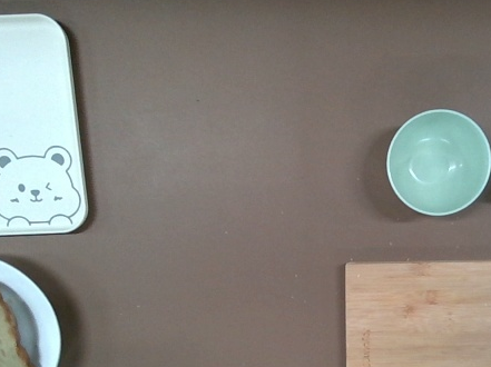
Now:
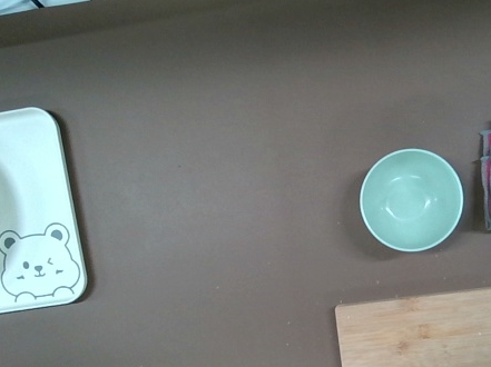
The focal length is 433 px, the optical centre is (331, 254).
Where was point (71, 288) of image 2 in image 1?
[70, 217]
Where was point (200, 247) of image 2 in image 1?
[212, 188]
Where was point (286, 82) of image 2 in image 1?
[321, 24]
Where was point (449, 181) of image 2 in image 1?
[477, 148]
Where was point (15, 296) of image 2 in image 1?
[7, 219]
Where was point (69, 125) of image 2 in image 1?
[80, 39]
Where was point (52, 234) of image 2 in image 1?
[53, 157]
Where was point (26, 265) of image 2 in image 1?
[21, 187]
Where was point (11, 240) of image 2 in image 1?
[6, 159]
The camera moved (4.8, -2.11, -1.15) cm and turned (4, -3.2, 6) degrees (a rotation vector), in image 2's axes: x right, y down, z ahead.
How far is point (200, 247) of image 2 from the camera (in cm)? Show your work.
In image 1: (212, 188)
Lens distortion: small
With the camera's turn undone = (212, 188) rotated by (-4, 3.2, -6) degrees = (234, 231)
Parallax in x = 234 - 200 = 34 px
Pixels from centre = 234 - 331 = -97 px
Depth = (focal length × move right - pixels from centre × move ahead) / parallax = (433 × 4.8 - (-97) × (-1.15)) / 34 = (2078.4 - 111.55) / 34 = 1966.85 / 34 = 57.8 cm
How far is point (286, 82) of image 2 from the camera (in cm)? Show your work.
In image 1: (321, 24)
Lens distortion: small
With the camera's turn undone = (321, 24) rotated by (-4, 3.2, -6) degrees = (323, 63)
Parallax in x = 323 - 286 = 37 px
Pixels from centre = 323 - 331 = -8 px
Depth = (focal length × move right - pixels from centre × move ahead) / parallax = (433 × 4.8 - (-8) × (-1.15)) / 37 = (2078.4 - 9.2) / 37 = 2069.2 / 37 = 55.9 cm
